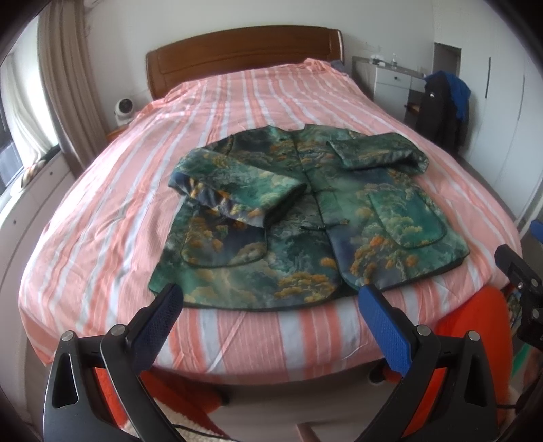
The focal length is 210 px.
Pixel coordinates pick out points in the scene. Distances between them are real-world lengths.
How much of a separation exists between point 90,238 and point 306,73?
1876 mm

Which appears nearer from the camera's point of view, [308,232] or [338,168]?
[308,232]

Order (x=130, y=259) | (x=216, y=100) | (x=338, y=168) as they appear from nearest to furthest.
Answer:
(x=130, y=259)
(x=338, y=168)
(x=216, y=100)

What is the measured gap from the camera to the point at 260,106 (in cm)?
97.8

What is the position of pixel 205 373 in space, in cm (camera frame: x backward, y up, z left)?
(-23.1, -20.6, 9.1)

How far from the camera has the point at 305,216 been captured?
345mm

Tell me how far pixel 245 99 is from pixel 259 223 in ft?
3.671

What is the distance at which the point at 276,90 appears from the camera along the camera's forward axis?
1.253 metres

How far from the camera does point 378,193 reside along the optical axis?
14.34 inches

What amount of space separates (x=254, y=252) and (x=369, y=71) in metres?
2.065

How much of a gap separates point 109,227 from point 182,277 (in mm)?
303

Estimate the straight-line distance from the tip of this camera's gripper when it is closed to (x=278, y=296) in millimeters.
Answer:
132

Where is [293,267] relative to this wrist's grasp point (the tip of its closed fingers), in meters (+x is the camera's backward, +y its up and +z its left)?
(-0.149, -0.021, -0.031)

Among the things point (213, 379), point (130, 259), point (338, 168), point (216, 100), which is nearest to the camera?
point (213, 379)

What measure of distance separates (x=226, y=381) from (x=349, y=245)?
27.5 cm

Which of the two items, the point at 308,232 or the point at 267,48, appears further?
the point at 267,48

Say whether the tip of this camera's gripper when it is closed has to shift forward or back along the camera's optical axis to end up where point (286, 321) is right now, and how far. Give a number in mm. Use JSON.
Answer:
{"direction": "forward", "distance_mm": 119}

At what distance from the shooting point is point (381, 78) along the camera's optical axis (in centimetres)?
134.8

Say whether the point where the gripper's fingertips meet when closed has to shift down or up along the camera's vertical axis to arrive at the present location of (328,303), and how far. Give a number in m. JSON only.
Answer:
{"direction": "down", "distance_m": 0.067}

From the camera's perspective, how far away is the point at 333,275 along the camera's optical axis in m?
0.261

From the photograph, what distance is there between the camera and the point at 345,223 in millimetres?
326

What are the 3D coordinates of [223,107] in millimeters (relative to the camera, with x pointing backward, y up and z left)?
(-1037, 666, 264)

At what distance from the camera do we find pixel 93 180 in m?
0.608

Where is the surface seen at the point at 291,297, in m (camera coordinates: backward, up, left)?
(-0.249, -0.088, -0.025)

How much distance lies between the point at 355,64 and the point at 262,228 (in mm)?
2275

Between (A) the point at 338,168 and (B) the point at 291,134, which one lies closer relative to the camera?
(A) the point at 338,168

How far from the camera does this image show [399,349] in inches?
2.45
